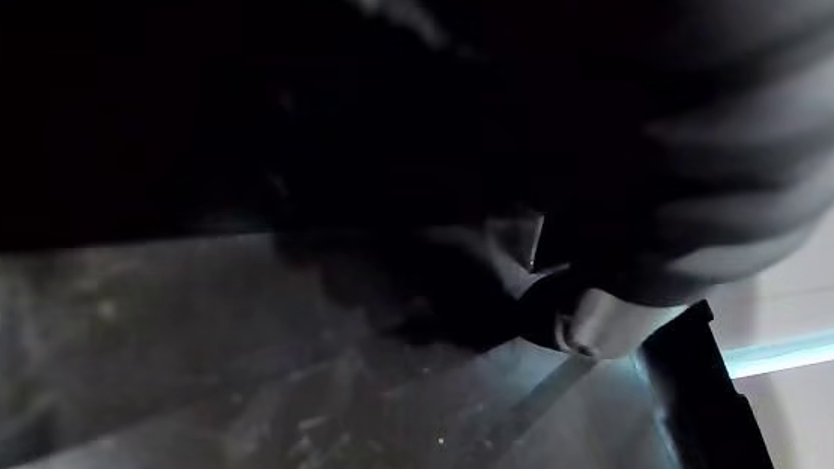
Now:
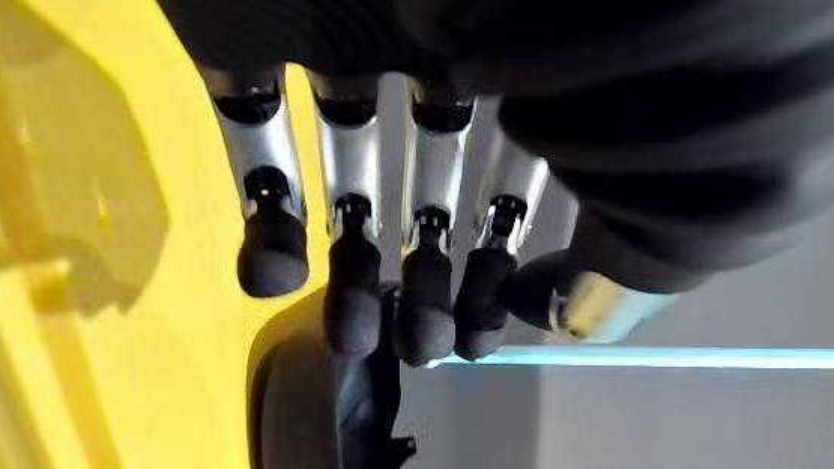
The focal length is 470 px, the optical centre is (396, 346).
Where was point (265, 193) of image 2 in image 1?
moved
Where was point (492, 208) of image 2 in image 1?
moved
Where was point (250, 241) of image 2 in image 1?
moved
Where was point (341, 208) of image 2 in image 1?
moved
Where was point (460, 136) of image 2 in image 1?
moved
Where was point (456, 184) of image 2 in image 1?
moved
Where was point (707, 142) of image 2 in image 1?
on the gripper
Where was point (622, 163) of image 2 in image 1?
on the gripper
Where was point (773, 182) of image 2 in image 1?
on the gripper
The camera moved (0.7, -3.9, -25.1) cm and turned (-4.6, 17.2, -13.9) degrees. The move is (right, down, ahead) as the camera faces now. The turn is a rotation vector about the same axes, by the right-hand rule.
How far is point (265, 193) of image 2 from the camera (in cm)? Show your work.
In image 1: it moved, so can't triangulate
Depth ~ 11.4 cm
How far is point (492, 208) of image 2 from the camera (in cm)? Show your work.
In image 1: it moved, so can't triangulate
Depth ~ 13.2 cm
